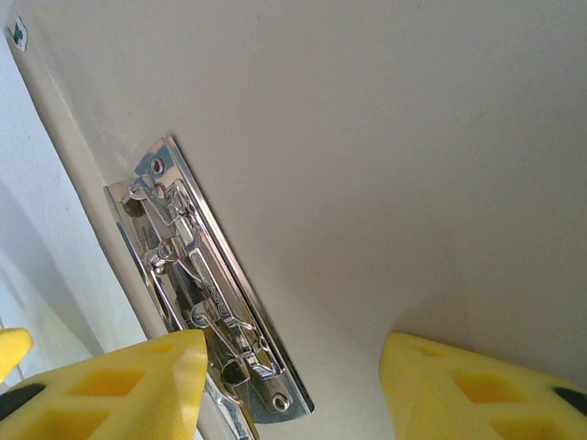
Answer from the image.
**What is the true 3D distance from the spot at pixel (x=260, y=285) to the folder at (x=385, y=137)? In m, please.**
0.059

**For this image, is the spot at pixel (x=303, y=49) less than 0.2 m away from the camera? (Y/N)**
Y

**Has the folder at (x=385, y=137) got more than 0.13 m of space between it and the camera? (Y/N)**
N

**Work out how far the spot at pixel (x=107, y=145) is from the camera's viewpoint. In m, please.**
0.147

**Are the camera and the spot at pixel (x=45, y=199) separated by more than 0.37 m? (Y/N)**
N

